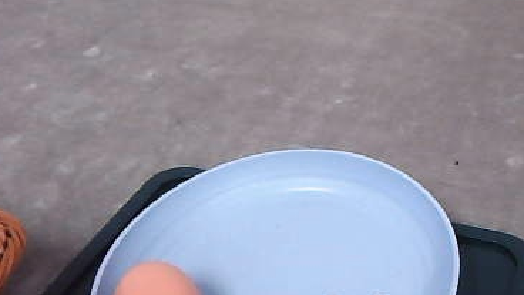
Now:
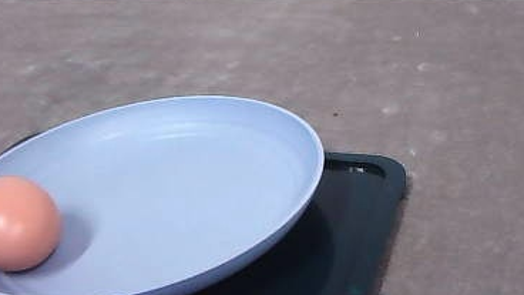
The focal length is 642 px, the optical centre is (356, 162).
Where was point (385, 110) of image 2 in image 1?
[509, 162]
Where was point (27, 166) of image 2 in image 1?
[163, 224]
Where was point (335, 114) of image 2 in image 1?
[456, 163]
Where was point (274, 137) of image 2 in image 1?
[401, 208]
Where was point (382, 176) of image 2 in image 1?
[513, 263]
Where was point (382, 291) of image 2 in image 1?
out of view
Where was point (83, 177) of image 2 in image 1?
[214, 236]
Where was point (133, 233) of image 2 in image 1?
out of view
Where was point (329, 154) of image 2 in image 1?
[456, 226]
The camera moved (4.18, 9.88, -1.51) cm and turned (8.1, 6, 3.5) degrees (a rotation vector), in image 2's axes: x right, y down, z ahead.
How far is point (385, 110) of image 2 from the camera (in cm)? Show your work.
In image 1: (509, 162)
Lens distortion: small
Corrected for the turn = (509, 162) rotated by (-8.1, -6, -3.5) degrees = (443, 245)
Parallax in y = 245 - 110 = 135 px
Pixels from centre = 245 - 162 = 83 px
Depth = (focal length · move down - pixels from centre · move ahead) / parallax = (642 · 9.88 - 83 · (-1.51)) / 135 = (6342.96 - (-125.33)) / 135 = 6468.29 / 135 = 47.9 cm
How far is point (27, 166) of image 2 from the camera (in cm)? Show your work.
In image 1: (163, 224)
Lens distortion: small
Corrected for the turn = (163, 224) rotated by (-8.1, -6, -3.5) degrees = (88, 337)
Parallax in y = 337 - 166 = 171 px
Pixels from centre = 337 - 162 = 175 px
Depth = (focal length · move down - pixels from centre · move ahead) / parallax = (642 · 9.88 - 175 · (-1.51)) / 171 = (6342.96 - (-264.25)) / 171 = 6607.21 / 171 = 38.6 cm
